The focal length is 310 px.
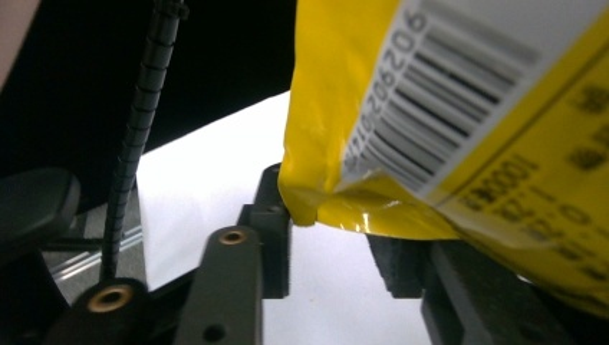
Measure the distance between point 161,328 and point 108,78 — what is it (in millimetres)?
983

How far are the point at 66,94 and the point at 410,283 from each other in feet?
3.441

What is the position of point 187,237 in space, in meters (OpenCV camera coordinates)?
(-0.101, 0.057, 0.271)

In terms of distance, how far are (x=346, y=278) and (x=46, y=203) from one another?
236 millimetres

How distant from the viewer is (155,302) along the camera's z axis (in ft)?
0.201

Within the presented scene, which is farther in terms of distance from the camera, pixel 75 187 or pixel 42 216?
pixel 75 187

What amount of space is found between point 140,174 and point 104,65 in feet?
2.169

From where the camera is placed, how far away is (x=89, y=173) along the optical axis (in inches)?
40.66

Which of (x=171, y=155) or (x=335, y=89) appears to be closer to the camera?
(x=335, y=89)

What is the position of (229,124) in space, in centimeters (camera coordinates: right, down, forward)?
(-9.0, -5.8, 37.6)

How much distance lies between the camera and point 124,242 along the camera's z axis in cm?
121.3

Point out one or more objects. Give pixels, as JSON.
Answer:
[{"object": "barcode", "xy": [437, 94]}]

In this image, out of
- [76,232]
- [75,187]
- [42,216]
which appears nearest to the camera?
[42,216]

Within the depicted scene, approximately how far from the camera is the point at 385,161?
6.3 centimetres

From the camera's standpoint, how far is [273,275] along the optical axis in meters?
0.082

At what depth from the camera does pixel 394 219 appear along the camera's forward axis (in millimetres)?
70

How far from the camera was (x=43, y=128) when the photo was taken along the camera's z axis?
34.69 inches

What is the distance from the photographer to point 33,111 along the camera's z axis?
2.779 ft
